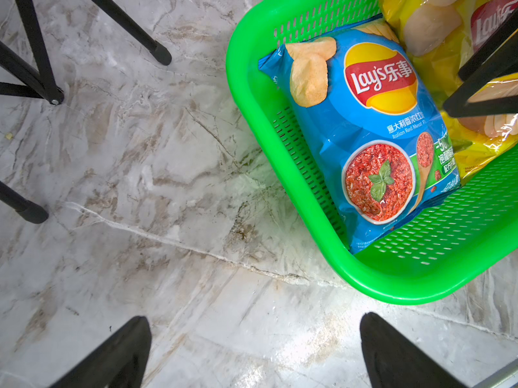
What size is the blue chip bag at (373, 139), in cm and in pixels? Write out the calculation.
True size ≈ 18.3 cm
Edge pixels: (322, 35), (412, 218)
Size in the image = sqrt((412 - 322)^2 + (218 - 35)^2) = 204 px
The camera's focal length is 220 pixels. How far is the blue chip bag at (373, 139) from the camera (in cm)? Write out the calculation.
Distance from the camera = focal length * true size / size in the image = 220 * 18.3 / 204 = 19.7 cm
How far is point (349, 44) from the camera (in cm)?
20.0
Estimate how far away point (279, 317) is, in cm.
23.6
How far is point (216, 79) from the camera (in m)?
0.284
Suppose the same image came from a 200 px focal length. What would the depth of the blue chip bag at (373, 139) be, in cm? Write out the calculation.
Distance from the camera = focal length * true size / size in the image = 200 * 18.3 / 204 = 17.9 cm
